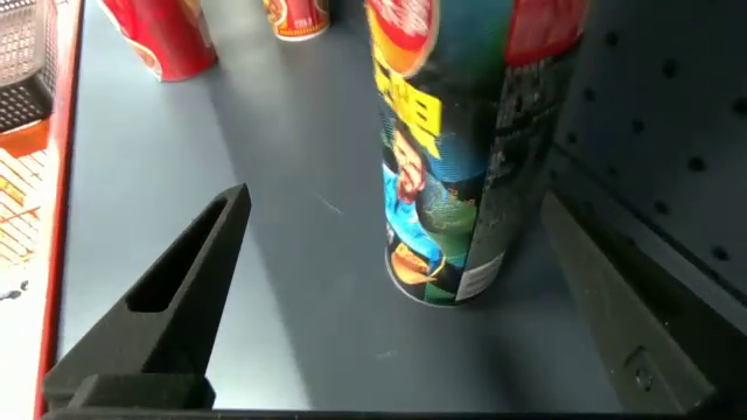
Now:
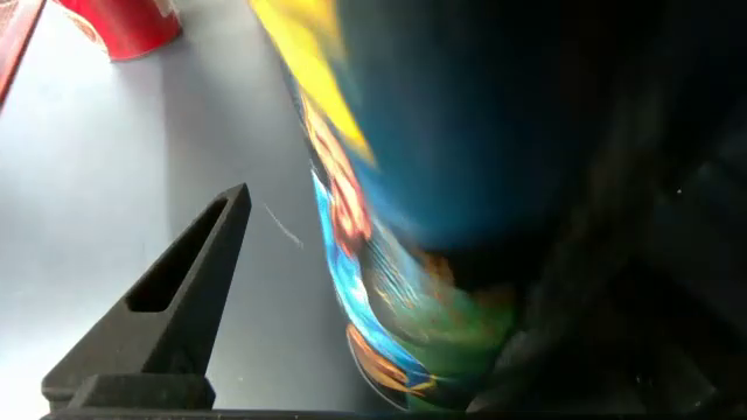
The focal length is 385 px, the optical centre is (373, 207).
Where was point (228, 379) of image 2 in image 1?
[302, 291]
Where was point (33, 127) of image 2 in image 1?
[109, 136]
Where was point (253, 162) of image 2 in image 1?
[296, 160]
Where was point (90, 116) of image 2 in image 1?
[156, 126]
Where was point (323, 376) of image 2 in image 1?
[362, 286]
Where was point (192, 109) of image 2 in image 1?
[240, 121]
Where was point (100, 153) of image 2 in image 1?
[174, 154]
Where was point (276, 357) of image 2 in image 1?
[332, 277]
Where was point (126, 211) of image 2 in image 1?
[207, 195]
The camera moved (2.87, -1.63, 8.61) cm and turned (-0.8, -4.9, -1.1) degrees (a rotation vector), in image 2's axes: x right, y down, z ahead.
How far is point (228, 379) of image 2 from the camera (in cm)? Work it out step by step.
In image 1: (302, 291)
Lens distortion: small
Without the rotation = (302, 291) rotated by (0.8, 4.9, 1.1) degrees = (334, 283)
Disparity in x = 334 - 228 = 106 px
Pixels from centre = 334 - 373 = -39 px
Depth = (focal length * move right - pixels from centre * move ahead) / disparity = (385 * 2.87 - (-39) * 8.61) / 106 = (1104.95 - (-335.79)) / 106 = 1440.74 / 106 = 13.6 cm
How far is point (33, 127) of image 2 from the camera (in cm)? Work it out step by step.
In image 1: (109, 136)
Lens distortion: small
Without the rotation = (109, 136) rotated by (0.8, 4.9, 1.1) degrees = (156, 130)
Disparity in x = 156 - 33 = 123 px
Pixels from centre = 156 - 373 = -217 px
Depth = (focal length * move right - pixels from centre * move ahead) / disparity = (385 * 2.87 - (-217) * 8.61) / 123 = (1104.95 - (-1868.37)) / 123 = 2973.32 / 123 = 24.2 cm
